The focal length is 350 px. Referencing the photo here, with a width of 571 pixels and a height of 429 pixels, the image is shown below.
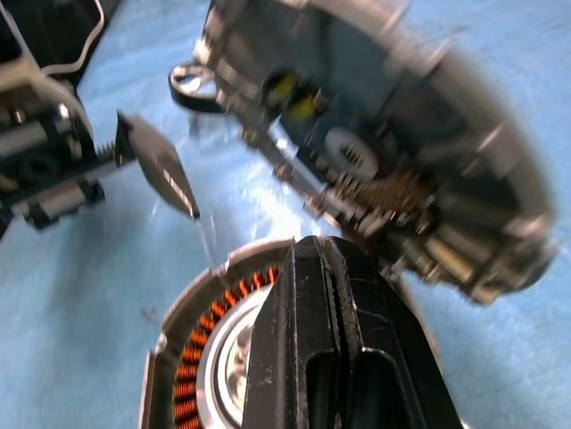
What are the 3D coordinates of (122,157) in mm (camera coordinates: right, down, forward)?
(-82, -30, 180)

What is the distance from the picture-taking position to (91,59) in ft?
1.66

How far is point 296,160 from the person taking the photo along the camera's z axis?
116mm

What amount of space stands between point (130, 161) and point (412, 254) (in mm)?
148

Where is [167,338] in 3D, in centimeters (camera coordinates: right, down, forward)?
(-4.2, 4.5, 13.0)

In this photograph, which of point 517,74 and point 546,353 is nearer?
point 546,353

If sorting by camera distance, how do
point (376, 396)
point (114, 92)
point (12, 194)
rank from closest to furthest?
point (376, 396)
point (12, 194)
point (114, 92)

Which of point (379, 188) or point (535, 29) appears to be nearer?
point (379, 188)

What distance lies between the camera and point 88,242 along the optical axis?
0.23 m

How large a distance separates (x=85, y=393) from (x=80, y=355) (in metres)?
0.02

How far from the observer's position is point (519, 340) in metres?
0.12

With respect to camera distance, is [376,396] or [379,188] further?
[379,188]

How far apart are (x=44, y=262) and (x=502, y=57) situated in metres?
0.34

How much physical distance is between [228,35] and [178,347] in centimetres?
10.8

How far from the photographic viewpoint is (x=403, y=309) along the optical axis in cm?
6.9

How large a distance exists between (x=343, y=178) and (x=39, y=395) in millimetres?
175

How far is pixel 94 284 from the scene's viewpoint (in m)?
0.20

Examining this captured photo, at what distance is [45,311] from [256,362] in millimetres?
194

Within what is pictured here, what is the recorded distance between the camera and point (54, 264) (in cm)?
22.7

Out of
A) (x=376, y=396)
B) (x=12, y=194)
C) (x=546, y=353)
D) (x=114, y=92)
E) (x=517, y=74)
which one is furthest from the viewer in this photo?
(x=114, y=92)

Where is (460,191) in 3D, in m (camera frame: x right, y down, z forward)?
(0.032, -0.005, 0.063)

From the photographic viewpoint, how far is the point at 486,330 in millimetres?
129

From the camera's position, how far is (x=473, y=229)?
68mm
